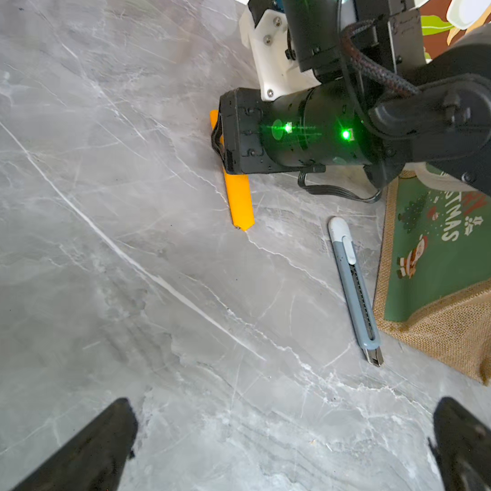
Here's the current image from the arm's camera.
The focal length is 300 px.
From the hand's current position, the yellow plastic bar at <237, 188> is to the left.
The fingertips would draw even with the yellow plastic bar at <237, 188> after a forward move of 257 mm.
